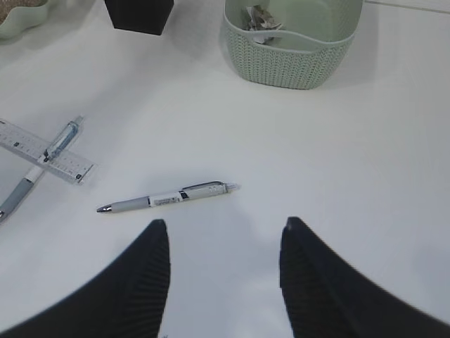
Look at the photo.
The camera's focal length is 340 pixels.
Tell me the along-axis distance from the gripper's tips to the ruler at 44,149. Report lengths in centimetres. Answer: 27.6 centimetres.
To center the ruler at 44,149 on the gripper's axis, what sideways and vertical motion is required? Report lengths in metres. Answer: 0.202 metres to the left; 0.087 metres down.
